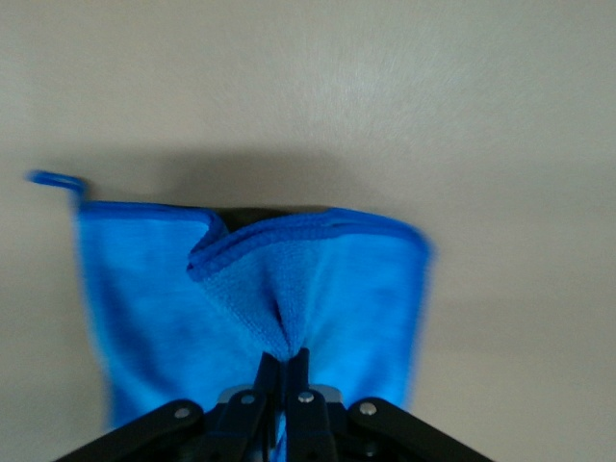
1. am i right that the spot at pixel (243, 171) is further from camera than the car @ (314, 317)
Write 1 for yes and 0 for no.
Not found.
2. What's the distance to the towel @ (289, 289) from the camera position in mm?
155
